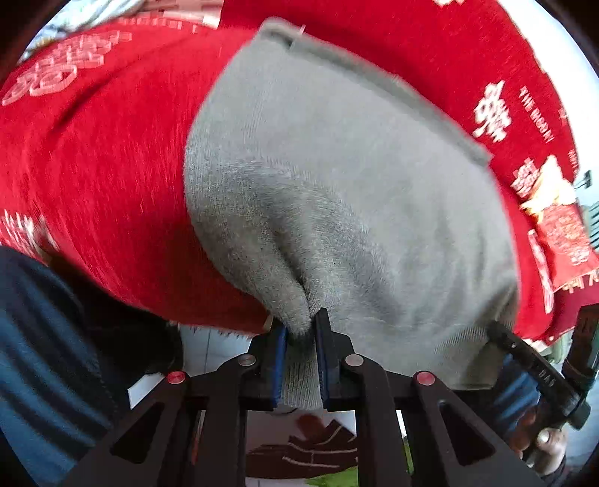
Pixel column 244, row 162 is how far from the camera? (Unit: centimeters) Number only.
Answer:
10.2
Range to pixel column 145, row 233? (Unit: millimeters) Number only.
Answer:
95
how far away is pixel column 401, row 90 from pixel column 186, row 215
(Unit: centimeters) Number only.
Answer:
26.8
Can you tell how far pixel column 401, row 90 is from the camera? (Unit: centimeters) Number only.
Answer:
20.2
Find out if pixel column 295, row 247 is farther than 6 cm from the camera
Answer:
Yes
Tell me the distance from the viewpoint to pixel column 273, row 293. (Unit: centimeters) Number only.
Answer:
9.7
